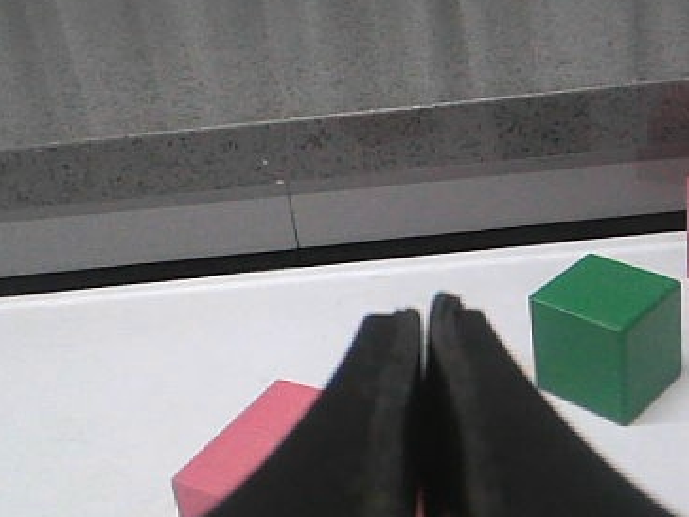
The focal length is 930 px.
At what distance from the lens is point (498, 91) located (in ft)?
1.717

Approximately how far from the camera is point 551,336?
41.4 centimetres

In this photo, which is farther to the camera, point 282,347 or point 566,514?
point 282,347

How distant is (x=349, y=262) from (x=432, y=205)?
2.57 inches

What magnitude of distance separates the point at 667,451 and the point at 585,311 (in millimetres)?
65

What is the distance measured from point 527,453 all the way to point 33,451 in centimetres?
41.3

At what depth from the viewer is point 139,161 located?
552 millimetres

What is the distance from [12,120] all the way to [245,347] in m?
0.227

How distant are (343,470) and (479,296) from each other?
43.9cm

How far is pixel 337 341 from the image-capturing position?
49.8cm

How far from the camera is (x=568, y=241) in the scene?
56.0 cm

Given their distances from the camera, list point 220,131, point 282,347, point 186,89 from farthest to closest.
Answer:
point 186,89 > point 220,131 > point 282,347

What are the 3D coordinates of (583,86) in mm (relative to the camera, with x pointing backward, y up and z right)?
(-509, 97, 135)

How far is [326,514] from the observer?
7.6 cm

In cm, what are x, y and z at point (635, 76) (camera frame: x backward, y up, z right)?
(-51.2, 10.3, 16.6)

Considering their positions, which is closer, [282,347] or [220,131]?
[282,347]

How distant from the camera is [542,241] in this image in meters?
0.566

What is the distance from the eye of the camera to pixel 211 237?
58.3 cm

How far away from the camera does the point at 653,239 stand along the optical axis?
54.1cm

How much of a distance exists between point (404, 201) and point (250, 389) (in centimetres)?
15.3

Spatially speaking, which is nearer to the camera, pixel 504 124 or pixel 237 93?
pixel 504 124

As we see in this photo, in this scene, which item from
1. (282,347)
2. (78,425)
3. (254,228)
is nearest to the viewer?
(78,425)

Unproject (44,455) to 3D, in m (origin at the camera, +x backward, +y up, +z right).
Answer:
(-0.456, -0.089, -0.137)
